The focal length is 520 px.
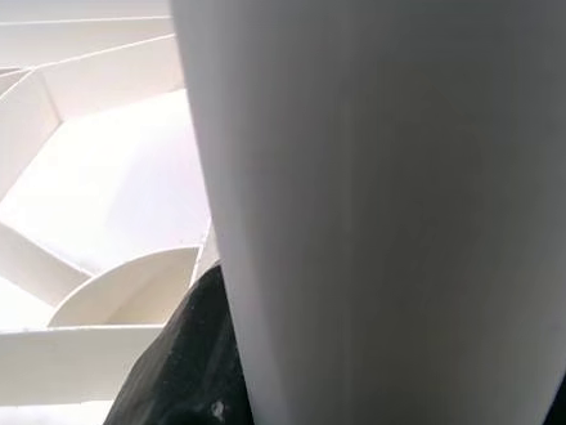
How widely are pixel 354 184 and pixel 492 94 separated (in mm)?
16

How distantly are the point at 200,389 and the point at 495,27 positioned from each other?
4.7 centimetres

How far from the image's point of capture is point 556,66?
0.044 metres

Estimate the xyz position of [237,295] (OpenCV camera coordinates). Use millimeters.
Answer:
(-5, 9, 59)

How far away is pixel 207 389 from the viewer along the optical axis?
59 mm

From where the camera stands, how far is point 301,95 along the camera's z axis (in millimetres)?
50

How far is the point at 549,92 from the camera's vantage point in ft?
0.147

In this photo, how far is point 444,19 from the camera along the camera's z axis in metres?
0.043

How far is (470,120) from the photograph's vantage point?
0.152 ft

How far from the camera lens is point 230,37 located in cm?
5.1

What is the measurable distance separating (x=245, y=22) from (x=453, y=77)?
0.020m

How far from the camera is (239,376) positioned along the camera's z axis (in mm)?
61

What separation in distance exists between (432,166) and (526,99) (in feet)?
0.034

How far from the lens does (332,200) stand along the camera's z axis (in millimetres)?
54

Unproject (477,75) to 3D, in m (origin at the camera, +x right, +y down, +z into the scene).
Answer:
(0.017, -0.012, 0.044)

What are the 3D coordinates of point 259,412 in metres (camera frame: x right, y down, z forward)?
(-0.003, 0.024, 0.063)
